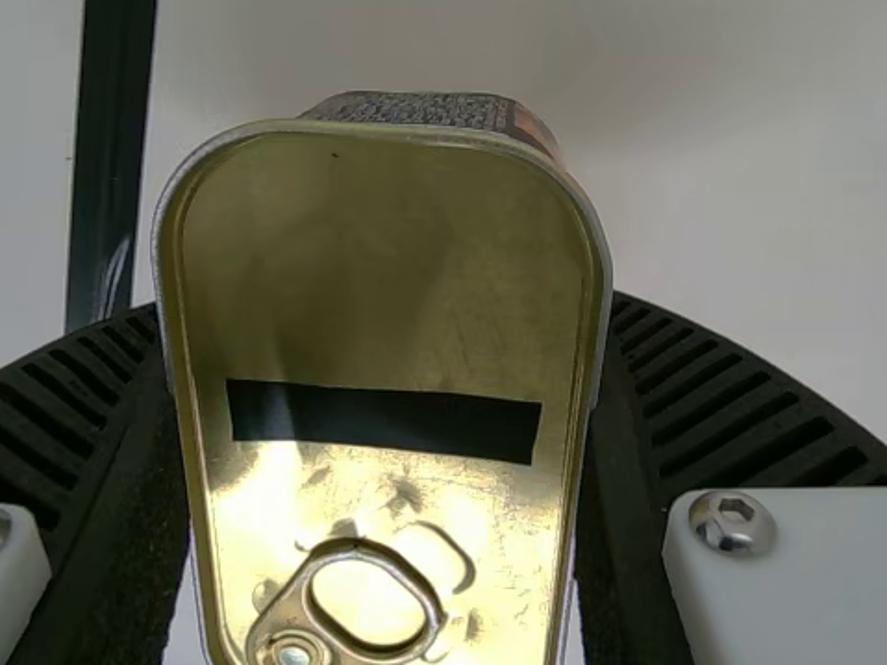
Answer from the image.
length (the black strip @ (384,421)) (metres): 0.041
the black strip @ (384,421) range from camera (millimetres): 95
